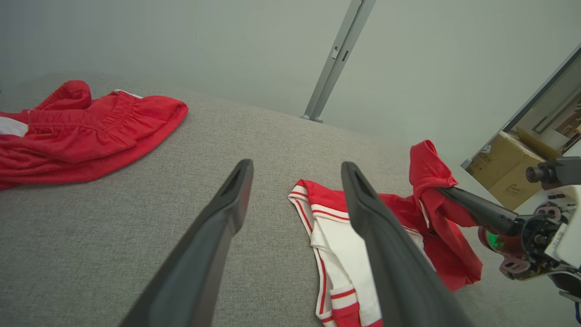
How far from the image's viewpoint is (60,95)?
0.822ft

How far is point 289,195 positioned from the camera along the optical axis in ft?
0.929

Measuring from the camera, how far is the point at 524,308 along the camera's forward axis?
29.5 cm

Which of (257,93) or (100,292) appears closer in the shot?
(100,292)

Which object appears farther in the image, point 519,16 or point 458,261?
point 519,16

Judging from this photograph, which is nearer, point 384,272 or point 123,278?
point 384,272

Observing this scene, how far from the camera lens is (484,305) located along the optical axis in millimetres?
273

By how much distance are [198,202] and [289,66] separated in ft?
1.806

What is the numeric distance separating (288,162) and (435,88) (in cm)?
77.0

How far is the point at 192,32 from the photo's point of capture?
54.5 cm

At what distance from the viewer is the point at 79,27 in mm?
493

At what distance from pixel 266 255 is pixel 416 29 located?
2.616 feet

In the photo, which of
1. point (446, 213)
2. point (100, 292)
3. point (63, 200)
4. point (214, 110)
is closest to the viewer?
point (100, 292)

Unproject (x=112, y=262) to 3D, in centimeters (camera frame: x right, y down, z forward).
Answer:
(-14.3, 8.5, 17.1)

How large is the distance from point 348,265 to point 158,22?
640 millimetres

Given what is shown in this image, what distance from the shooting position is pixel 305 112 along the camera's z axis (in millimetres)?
804

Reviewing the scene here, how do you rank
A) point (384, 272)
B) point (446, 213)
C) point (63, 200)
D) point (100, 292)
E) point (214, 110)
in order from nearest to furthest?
point (384, 272), point (100, 292), point (63, 200), point (446, 213), point (214, 110)

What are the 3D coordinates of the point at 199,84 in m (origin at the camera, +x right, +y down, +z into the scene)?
(-0.261, -0.208, 0.635)

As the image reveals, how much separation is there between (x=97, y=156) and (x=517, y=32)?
46.51 inches

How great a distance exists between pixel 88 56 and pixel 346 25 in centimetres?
69.7

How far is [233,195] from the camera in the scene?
8.5 centimetres

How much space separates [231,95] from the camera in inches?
26.93

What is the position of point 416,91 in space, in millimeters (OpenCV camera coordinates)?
(466, -241, 811)
